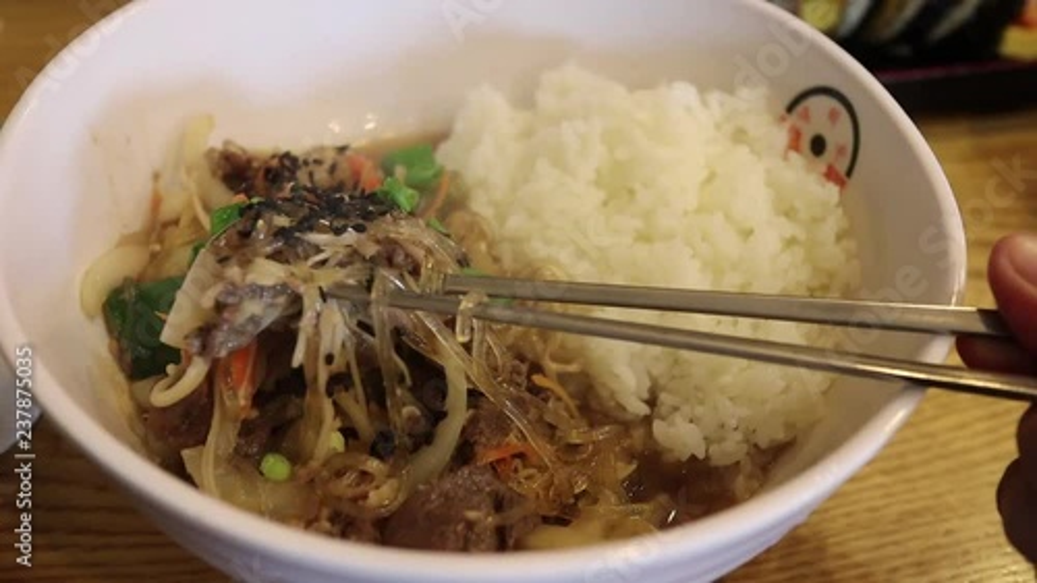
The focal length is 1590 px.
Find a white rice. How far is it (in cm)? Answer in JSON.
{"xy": [664, 233], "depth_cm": 39.8}
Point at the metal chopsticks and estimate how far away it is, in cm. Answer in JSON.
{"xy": [745, 306], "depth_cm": 31.9}
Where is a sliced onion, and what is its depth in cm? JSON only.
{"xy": [191, 301], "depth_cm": 33.3}
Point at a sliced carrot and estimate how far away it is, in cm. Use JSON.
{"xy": [239, 376], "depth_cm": 33.8}
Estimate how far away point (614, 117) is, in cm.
41.9
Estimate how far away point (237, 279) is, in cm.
32.9
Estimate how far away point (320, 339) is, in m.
0.34
